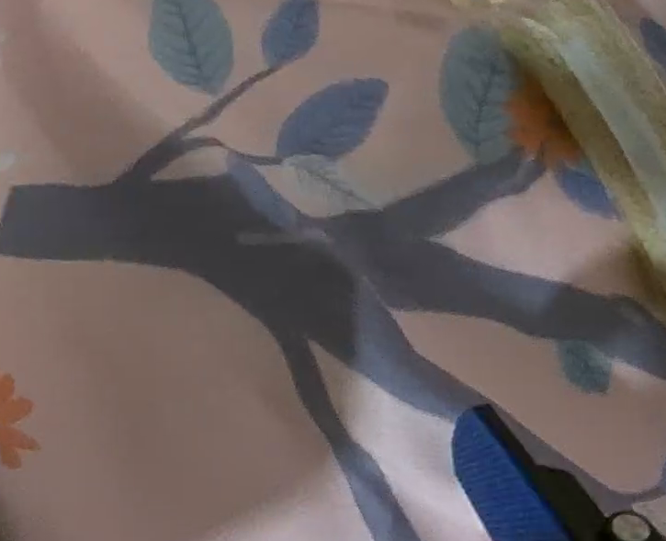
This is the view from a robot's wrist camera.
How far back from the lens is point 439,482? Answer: 135 mm
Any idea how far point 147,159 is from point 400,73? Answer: 76 mm
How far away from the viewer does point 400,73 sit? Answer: 154 mm
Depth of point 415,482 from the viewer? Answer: 135 mm
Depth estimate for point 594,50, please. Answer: 153 mm
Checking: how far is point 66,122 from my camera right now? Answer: 152 mm
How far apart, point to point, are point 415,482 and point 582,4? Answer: 152 mm
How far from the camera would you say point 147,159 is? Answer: 150 mm
